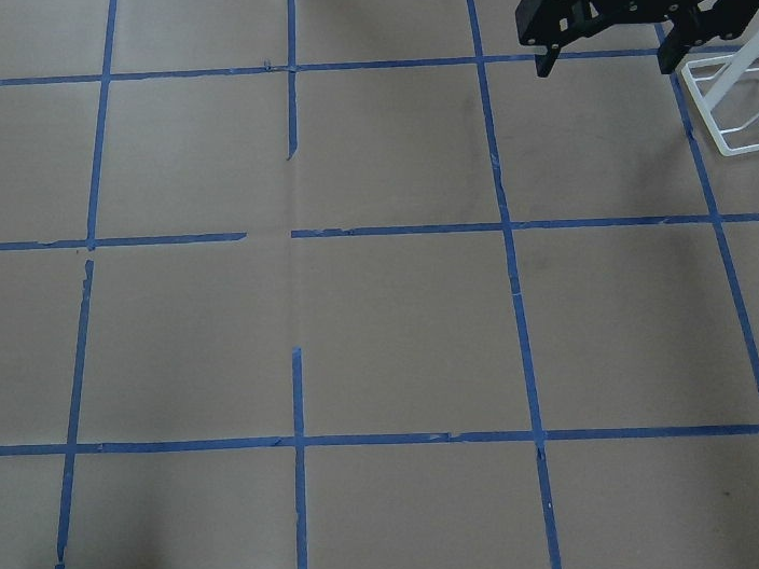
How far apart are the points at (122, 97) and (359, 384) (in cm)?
48.1
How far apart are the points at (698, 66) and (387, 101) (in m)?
0.389
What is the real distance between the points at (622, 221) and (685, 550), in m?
0.351
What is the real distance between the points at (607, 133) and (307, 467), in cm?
53.7
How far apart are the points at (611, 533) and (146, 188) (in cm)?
62.9
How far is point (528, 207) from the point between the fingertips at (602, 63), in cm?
32.4
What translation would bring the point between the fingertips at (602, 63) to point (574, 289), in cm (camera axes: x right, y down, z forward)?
8.2, 18.7, 26.4
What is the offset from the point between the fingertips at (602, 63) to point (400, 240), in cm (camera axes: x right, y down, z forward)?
-10.5, 13.3, 29.8
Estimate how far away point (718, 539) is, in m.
0.727
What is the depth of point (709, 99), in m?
0.903
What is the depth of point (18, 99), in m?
0.990
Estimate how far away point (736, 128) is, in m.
0.906
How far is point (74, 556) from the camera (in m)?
0.748
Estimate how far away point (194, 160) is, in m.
0.937
